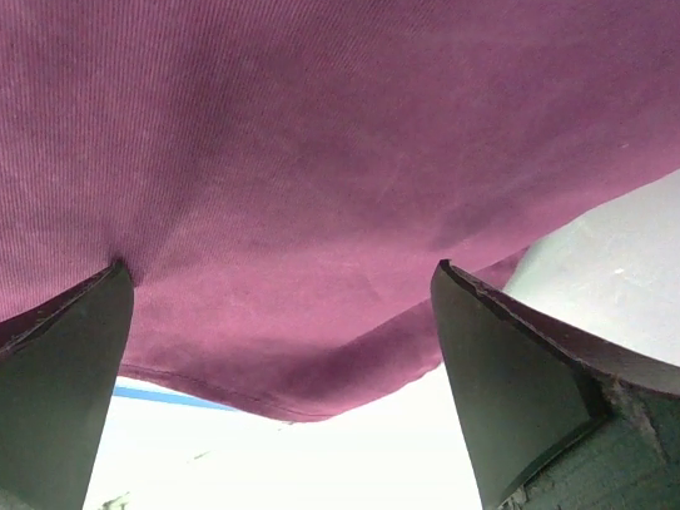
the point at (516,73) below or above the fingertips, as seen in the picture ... above
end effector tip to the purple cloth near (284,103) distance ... 5 centimetres
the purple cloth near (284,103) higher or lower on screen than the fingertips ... higher
